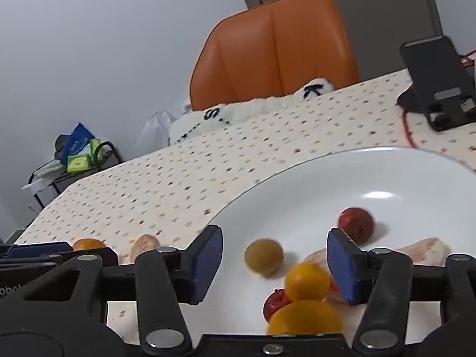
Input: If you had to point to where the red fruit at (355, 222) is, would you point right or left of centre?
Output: right
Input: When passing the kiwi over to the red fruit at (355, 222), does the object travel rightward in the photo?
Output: yes
